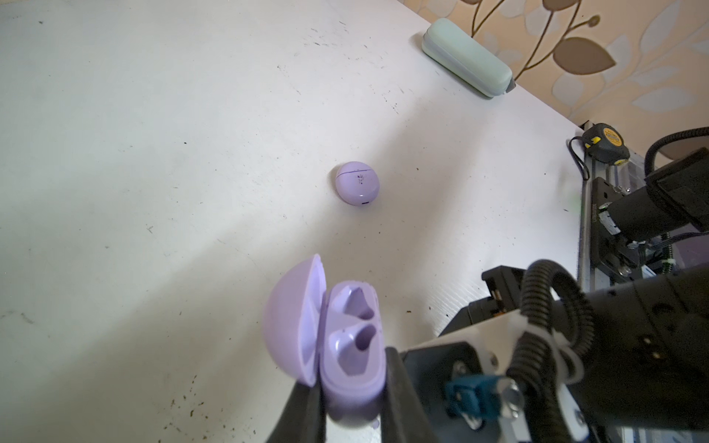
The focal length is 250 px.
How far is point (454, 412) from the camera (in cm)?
8.6
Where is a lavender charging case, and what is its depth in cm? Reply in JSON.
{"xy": [321, 326], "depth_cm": 8.6}
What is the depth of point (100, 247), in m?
0.19
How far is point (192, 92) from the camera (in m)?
0.28
